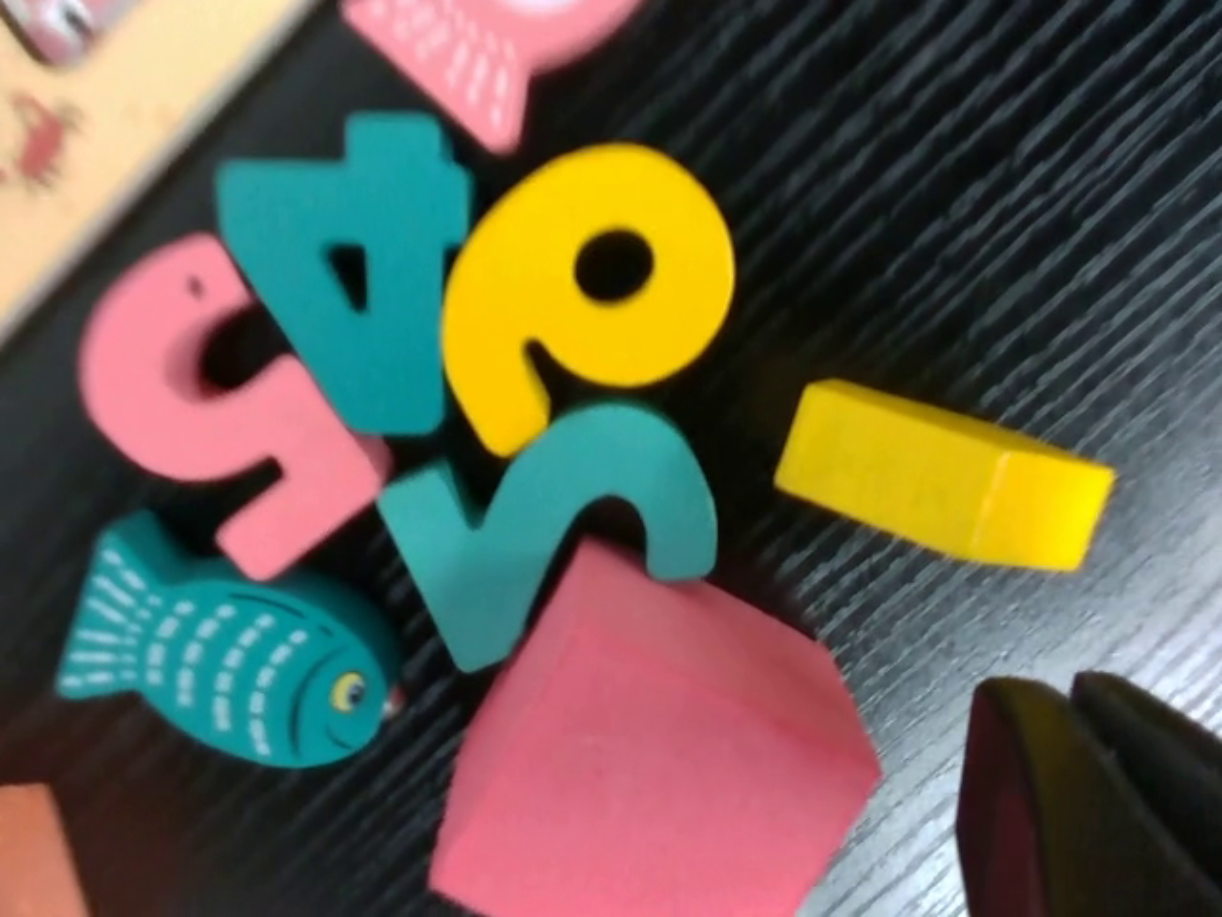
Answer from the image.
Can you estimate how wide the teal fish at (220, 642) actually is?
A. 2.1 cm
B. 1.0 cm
A
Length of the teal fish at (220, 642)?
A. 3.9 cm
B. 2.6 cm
A
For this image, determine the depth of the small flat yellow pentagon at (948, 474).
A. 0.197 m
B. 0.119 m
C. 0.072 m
B
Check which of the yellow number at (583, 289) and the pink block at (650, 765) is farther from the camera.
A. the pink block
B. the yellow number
B
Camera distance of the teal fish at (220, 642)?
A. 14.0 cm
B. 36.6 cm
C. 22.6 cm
A
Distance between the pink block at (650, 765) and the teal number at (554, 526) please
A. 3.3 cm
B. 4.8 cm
A
